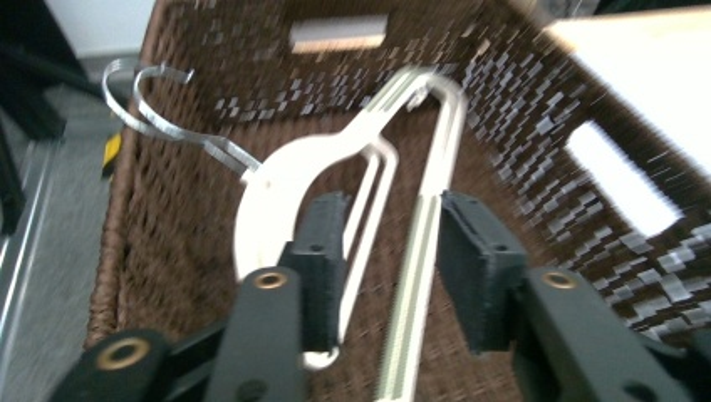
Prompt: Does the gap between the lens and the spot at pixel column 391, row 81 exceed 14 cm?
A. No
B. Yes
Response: B. Yes

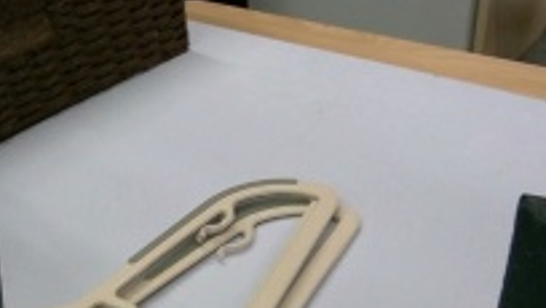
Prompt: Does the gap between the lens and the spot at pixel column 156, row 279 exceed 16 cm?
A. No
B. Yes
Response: B. Yes

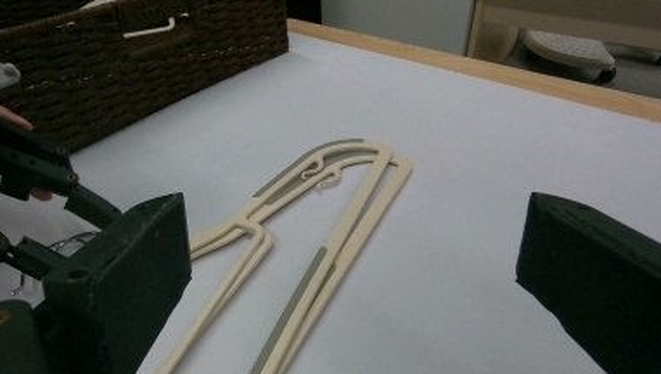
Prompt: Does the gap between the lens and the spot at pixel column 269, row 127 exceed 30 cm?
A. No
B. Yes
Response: B. Yes

